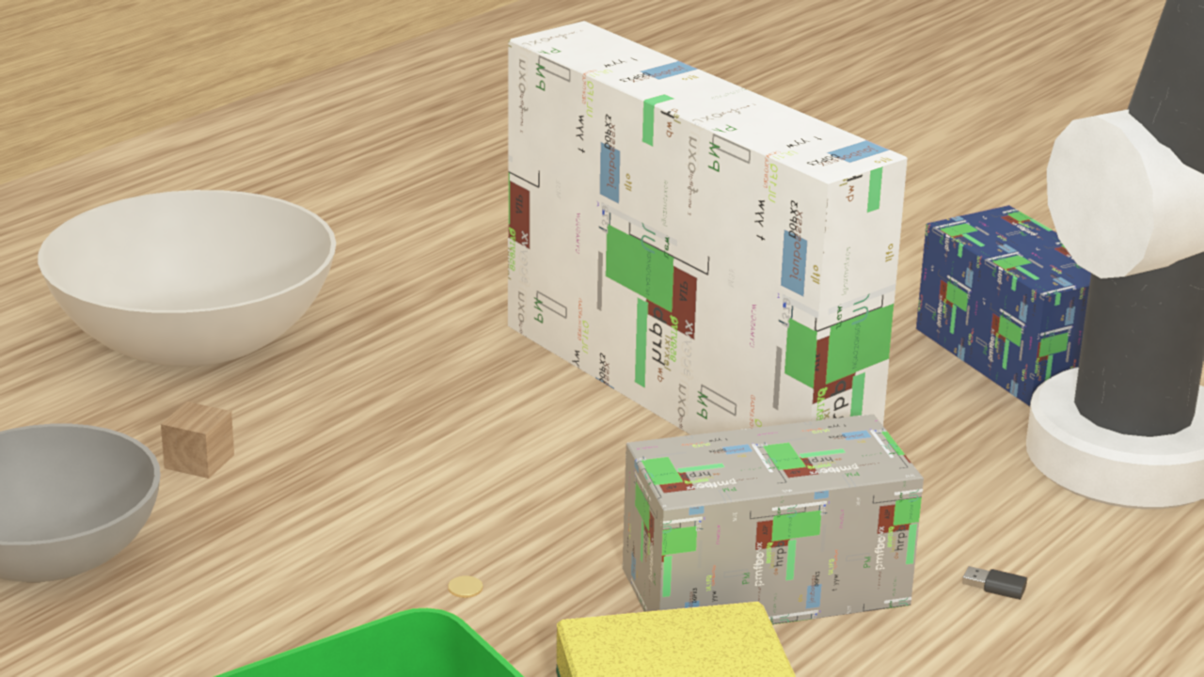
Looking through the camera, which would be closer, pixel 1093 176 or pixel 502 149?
pixel 1093 176

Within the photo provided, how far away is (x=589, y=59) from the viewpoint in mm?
1302

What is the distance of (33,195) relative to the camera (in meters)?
1.59

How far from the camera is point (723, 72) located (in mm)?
1852

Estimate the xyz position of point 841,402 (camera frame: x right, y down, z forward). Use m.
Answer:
(0.133, 0.036, 1.219)

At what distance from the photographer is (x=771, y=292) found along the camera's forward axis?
1.20m

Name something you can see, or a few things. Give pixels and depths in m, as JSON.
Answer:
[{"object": "box", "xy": [696, 237], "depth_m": 1.242}, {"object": "plug", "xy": [996, 582], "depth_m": 1.150}]

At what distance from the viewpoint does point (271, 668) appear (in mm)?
1011

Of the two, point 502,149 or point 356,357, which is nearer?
point 356,357

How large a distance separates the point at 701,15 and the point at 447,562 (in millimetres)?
928

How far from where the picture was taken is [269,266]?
4.717ft

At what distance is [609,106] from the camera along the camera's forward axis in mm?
1272

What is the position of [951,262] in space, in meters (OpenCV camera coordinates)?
(0.219, -0.047, 1.379)

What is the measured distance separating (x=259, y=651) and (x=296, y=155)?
649 mm

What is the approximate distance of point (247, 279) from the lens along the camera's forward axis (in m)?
1.44

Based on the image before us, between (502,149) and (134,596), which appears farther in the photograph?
(502,149)

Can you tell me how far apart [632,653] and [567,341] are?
35.8 cm

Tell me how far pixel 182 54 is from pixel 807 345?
2.87 m
